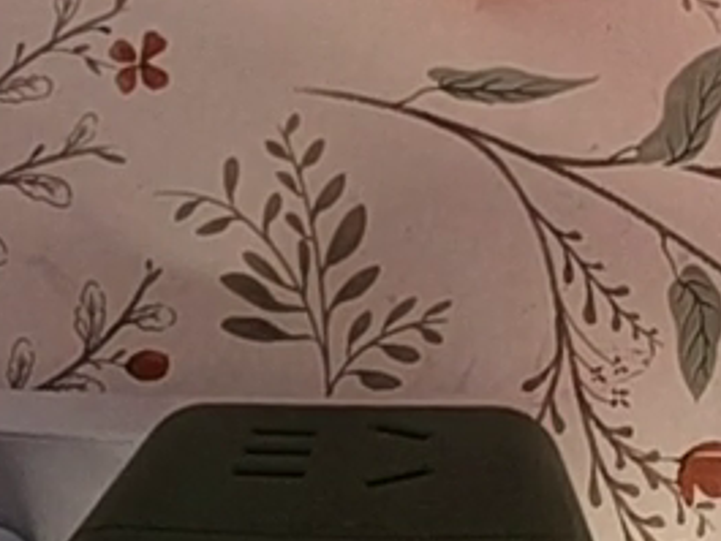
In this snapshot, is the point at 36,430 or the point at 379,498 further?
the point at 36,430

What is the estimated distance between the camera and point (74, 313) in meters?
0.166

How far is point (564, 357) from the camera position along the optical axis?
161mm

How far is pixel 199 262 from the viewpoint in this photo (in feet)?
0.541

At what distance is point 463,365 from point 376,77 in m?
0.053

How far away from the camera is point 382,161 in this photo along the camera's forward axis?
16.3 cm

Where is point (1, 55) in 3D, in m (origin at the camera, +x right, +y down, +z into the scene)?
(-0.069, -0.042, 0.167)

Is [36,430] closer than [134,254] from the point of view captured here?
Yes

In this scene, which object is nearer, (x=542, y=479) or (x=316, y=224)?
(x=542, y=479)

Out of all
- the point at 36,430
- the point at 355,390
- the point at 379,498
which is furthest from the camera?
the point at 355,390

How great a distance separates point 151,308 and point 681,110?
10.3 cm

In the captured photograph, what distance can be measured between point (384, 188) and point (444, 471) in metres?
0.076

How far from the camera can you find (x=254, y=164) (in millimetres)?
164

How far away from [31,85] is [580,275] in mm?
108

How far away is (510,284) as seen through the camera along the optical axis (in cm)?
16.2

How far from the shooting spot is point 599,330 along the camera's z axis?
16.1 centimetres

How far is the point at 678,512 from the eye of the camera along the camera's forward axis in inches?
6.30

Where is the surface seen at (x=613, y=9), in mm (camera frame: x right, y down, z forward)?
(46, -47, 160)

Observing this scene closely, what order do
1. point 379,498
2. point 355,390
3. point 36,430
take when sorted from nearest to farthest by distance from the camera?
point 379,498, point 36,430, point 355,390

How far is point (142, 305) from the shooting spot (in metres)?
0.166

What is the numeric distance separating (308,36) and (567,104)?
0.048 meters

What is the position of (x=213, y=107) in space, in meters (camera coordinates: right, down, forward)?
(-0.026, -0.029, 0.165)
